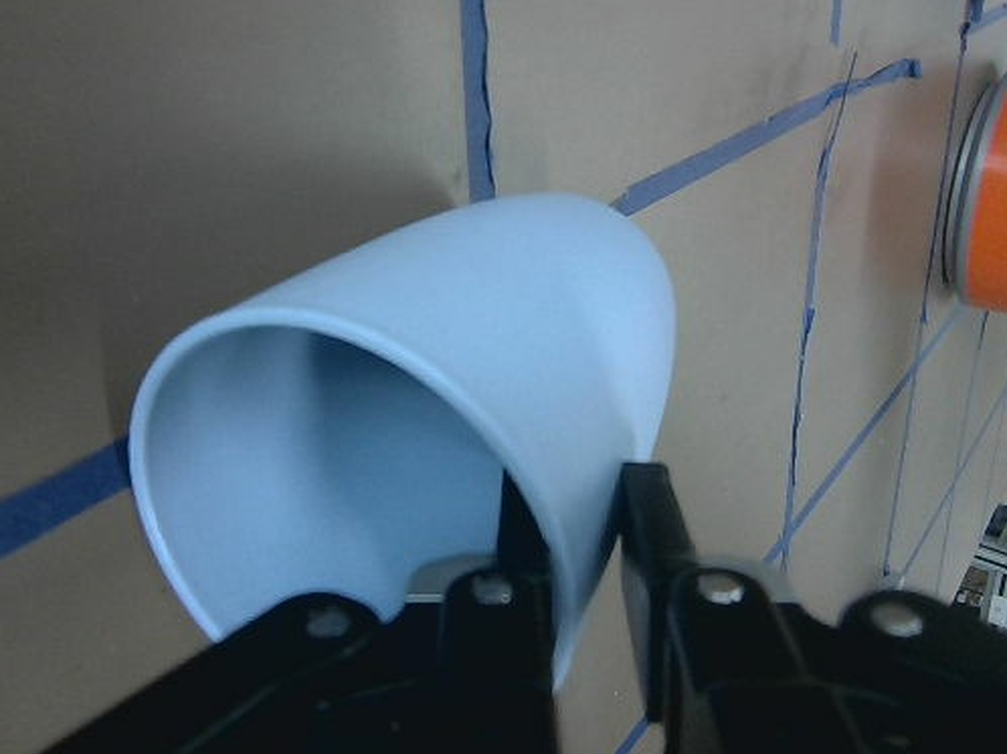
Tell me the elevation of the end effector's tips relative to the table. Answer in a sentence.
I'd estimate 7.5 cm.
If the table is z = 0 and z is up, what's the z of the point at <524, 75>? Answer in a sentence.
It's 0.0 cm up.
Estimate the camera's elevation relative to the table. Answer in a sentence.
The camera is at 14.7 cm.
